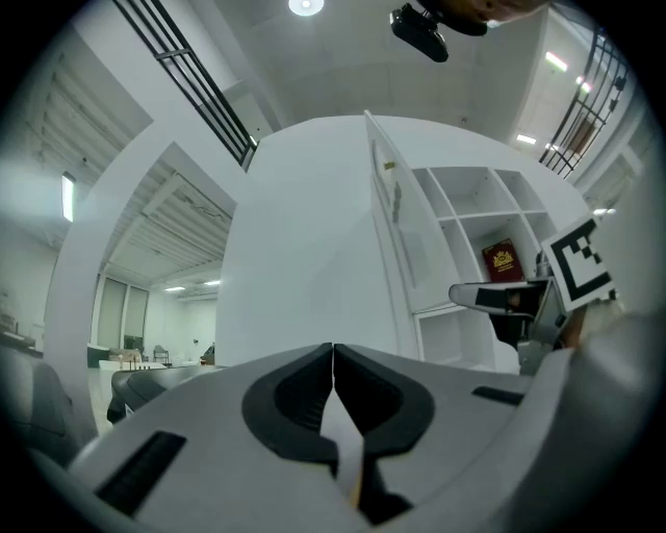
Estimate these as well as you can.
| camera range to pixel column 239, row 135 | 145.9 centimeters |
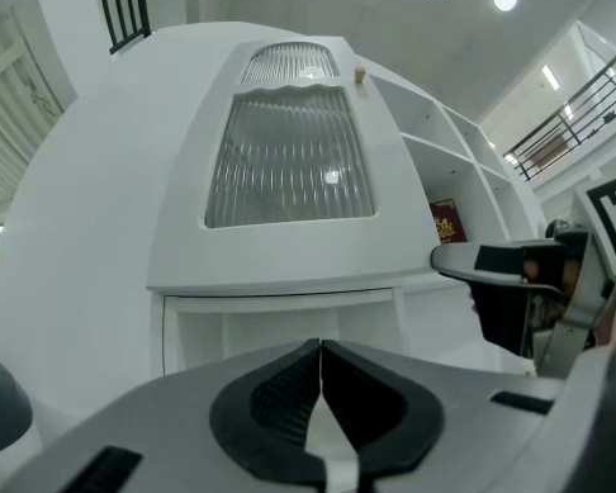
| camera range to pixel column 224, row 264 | 16.8 centimeters |
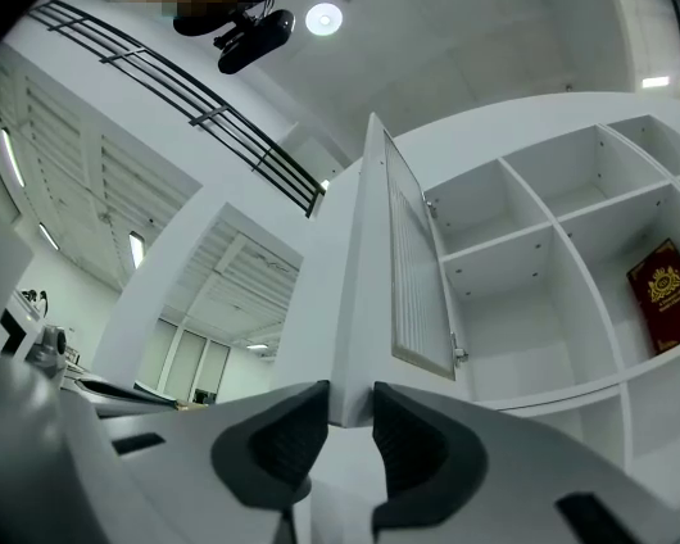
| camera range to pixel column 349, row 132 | 335.5 centimeters |
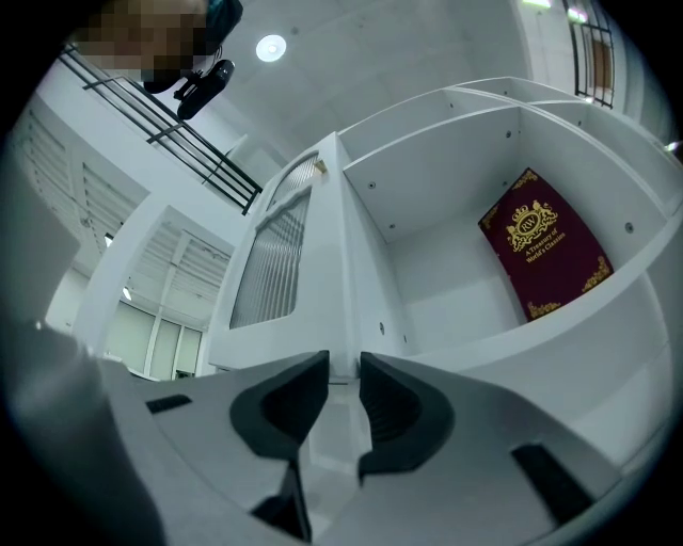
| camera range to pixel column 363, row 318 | 13.9 centimeters |
